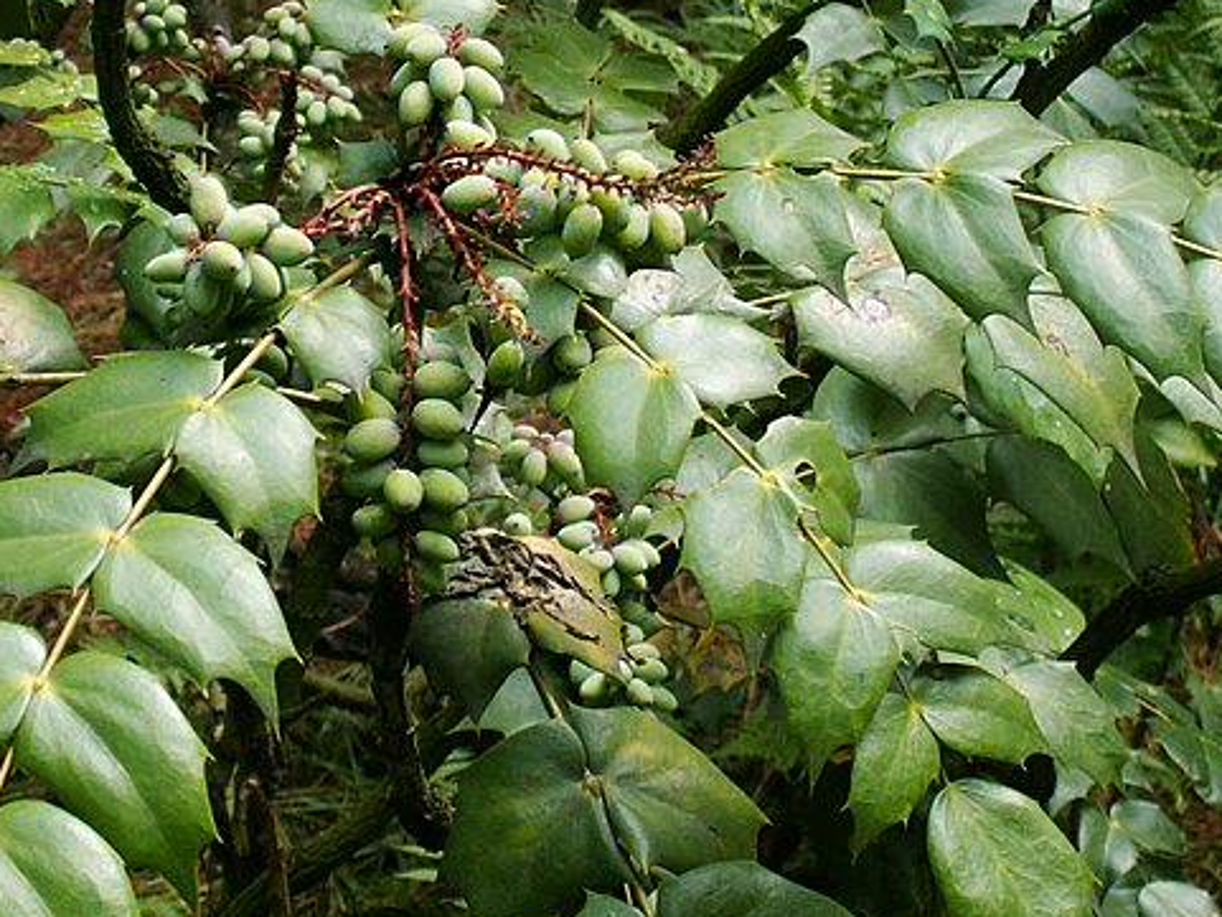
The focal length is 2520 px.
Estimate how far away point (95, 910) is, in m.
0.786
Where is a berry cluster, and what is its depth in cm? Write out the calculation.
Location: (410, 461)
Endpoints: (423, 580), (430, 341)
Apparent size = √((430 − 423)² + (580 − 341)²) = 239 px
Actual size ≈ 8.5 cm
Depth = focal length × actual size ÷ apparent size = 2520 × 8.5 ÷ 239 = 89.6 cm
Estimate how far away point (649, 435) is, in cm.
88.1
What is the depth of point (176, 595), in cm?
82.9
